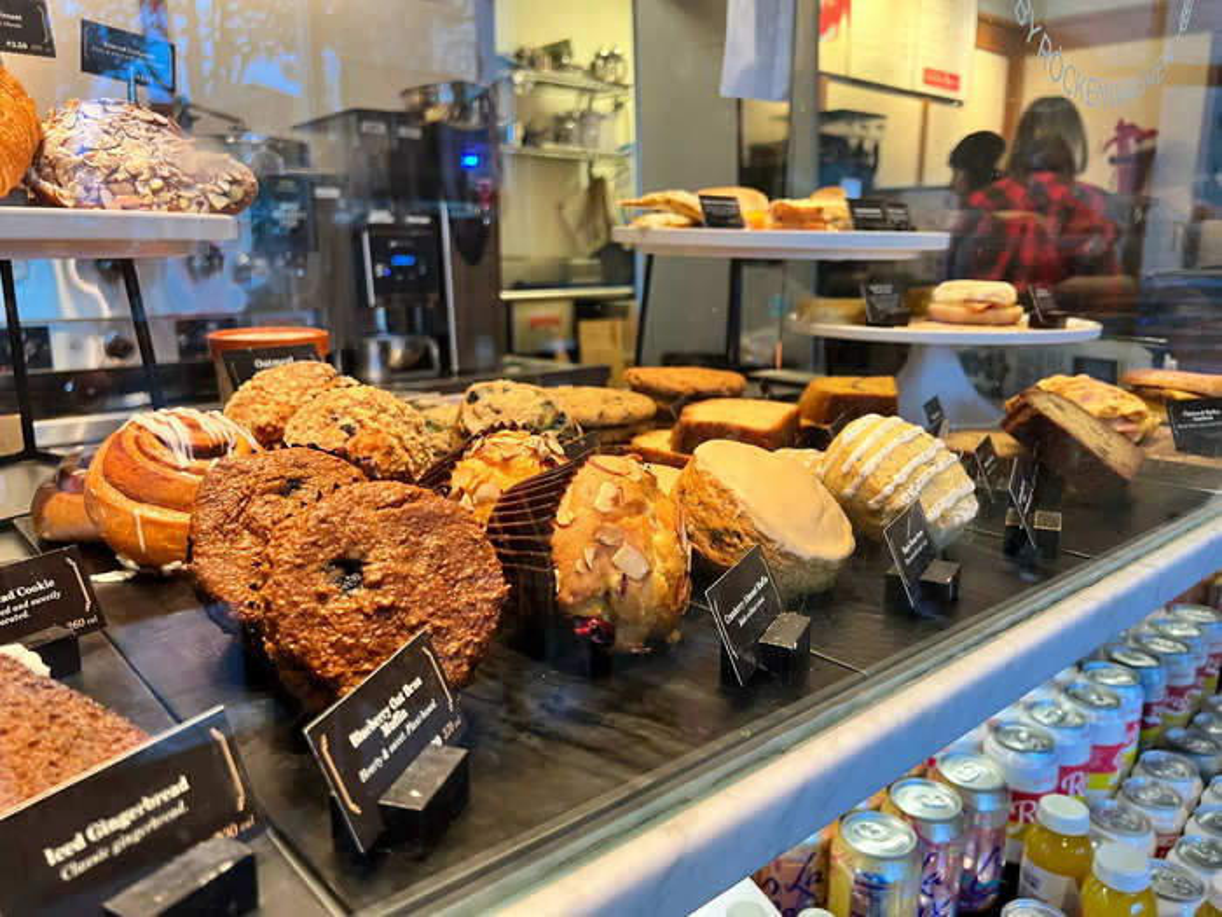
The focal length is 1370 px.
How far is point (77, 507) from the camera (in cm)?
81.0
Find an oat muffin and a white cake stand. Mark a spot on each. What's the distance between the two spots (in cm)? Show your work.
Oat muffin: at (377, 587), depth ~ 61.4 cm
White cake stand: at (943, 360), depth ~ 120.7 cm
Difference across the image ~ 42.4 cm
Depth difference = 120.7 - 61.4 = 59.3 cm
Distance = sqrt(difference across the image**2 + depth difference**2) = sqrt(42.4**2 + 59.3**2) = 72.9 cm
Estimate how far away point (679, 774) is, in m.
0.603
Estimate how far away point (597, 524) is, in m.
0.673
